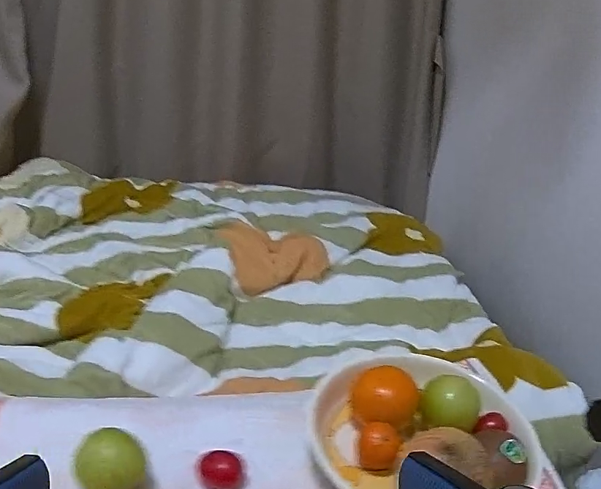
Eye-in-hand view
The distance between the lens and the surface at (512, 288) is 116cm.
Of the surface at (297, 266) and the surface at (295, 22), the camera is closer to the surface at (297, 266).
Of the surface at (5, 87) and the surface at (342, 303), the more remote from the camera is the surface at (5, 87).
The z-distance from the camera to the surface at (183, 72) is 141cm.
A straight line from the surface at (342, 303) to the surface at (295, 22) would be 82cm long.
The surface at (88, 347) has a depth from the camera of 72cm.
